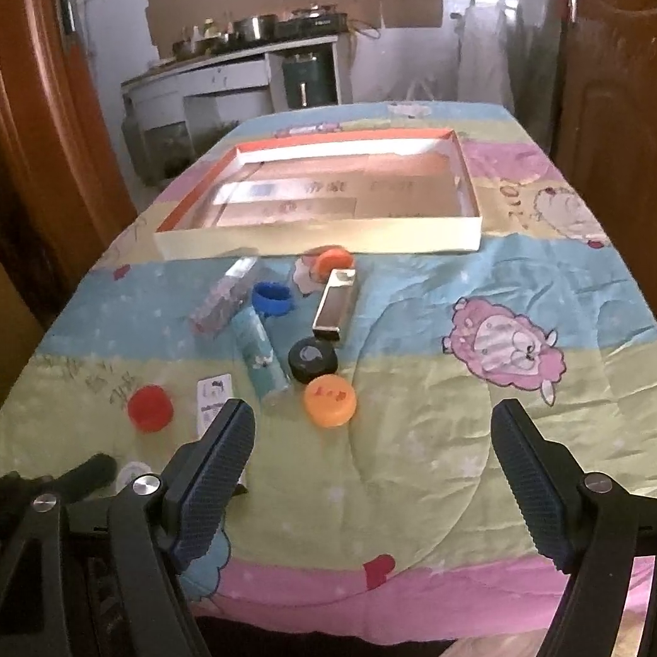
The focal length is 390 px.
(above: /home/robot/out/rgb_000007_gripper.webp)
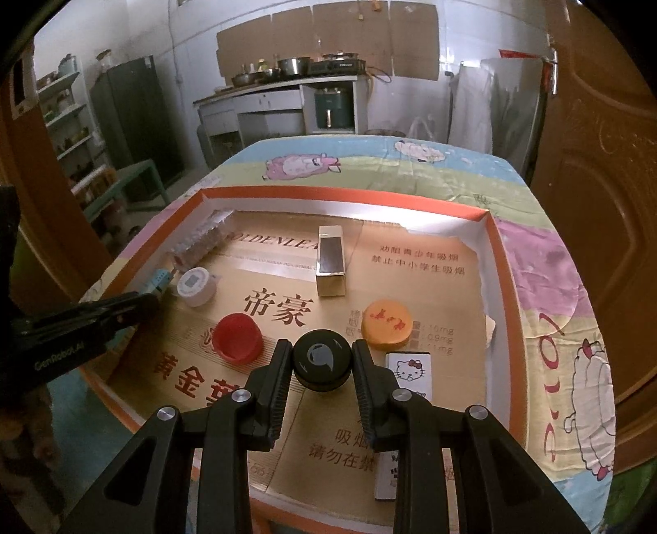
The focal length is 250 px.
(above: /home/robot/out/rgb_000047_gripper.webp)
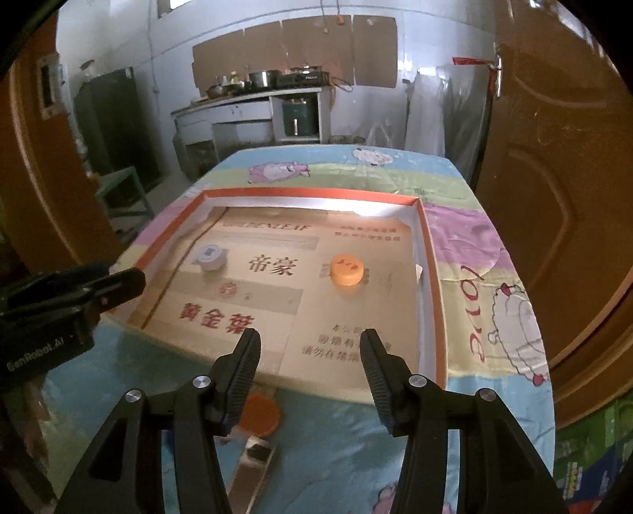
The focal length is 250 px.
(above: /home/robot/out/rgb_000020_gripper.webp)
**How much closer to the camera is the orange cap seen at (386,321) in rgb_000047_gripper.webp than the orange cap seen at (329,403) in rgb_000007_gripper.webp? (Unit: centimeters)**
7.1 cm

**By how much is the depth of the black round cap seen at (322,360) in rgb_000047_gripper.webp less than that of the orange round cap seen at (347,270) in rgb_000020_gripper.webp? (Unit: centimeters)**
9.8 cm

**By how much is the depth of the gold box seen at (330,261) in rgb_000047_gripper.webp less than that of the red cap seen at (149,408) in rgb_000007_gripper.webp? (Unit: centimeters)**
4.7 cm

